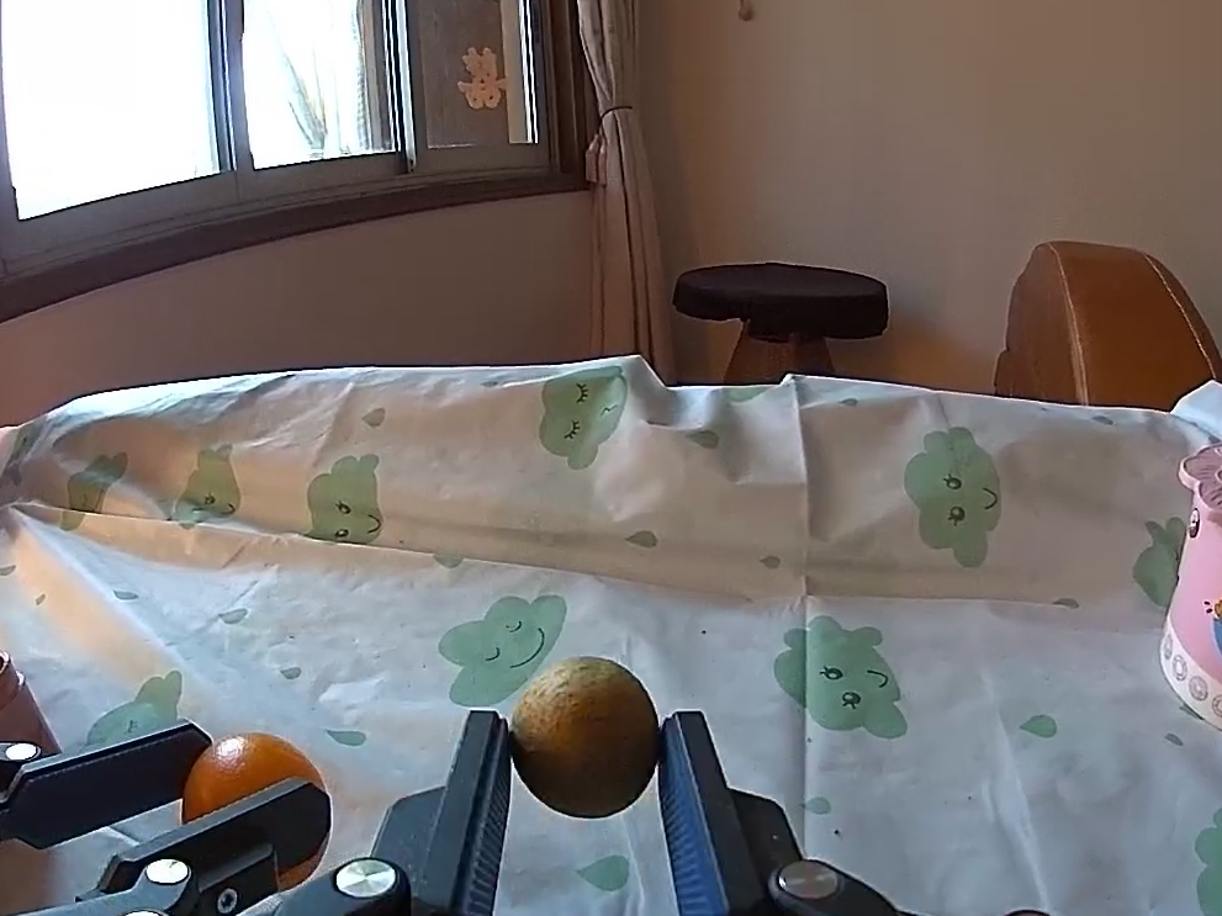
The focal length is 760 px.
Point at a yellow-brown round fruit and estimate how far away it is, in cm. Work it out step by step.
Location: (585, 734)
Endpoints: (584, 657), (584, 817)
Apparent span = 817 - 657 = 160 px
Actual span ≈ 2.6 cm
Depth = focal length · actual span / apparent span = 760 · 2.6 / 160 = 12.3 cm
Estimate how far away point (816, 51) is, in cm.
191.6
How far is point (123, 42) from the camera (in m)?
1.02
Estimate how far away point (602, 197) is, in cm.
216.7
